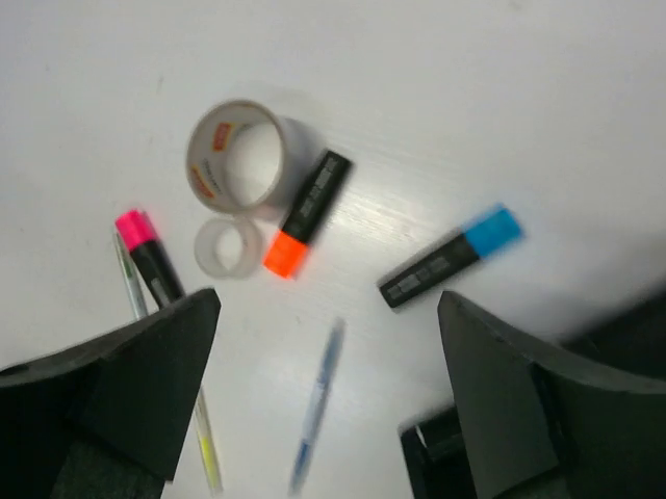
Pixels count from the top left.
- the blue-capped highlighter at column 449, row 257 depth value: 28cm
- farther of the spot at column 405, row 451 and the blue pen at column 319, row 400: the blue pen at column 319, row 400
- nearest to cam (the spot at column 474, row 283|the spot at column 79, row 386): the spot at column 79, row 386
- additional distance the spot at column 308, row 251 beyond the spot at column 483, row 352: 23cm
- distance from camera to the spot at column 564, row 92: 27cm
- the spot at column 247, row 480 depth value: 35cm
